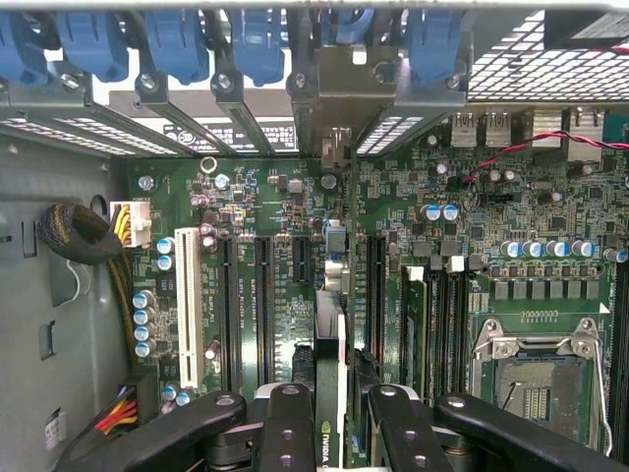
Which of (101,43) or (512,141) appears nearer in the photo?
(101,43)

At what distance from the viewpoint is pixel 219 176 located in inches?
8.32

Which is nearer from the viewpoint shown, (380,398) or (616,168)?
(380,398)

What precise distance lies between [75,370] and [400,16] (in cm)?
19.2

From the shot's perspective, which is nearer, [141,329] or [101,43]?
[101,43]

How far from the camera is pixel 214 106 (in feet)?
0.378

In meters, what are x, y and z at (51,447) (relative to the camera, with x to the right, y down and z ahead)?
(-0.109, 0.087, 0.160)

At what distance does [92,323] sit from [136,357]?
0.117 ft

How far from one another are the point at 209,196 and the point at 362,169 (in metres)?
0.085

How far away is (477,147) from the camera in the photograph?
0.678 ft

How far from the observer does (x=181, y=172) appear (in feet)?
0.691

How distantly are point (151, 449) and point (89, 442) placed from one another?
0.121 metres

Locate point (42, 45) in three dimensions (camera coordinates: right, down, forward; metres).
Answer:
(-0.068, -0.049, 0.096)

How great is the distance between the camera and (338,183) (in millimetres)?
212

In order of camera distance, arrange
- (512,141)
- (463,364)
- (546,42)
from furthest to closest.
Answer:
(463,364), (512,141), (546,42)

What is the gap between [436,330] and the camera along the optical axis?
219 mm

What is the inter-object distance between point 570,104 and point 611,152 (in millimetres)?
61

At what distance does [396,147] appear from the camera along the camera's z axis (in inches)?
7.14

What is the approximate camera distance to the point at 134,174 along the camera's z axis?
210 mm

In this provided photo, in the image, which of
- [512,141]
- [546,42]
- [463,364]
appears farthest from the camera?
[463,364]

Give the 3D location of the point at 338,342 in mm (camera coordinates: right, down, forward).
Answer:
(8, 33, 126)

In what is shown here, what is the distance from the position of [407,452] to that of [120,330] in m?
0.185

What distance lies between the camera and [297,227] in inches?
8.44
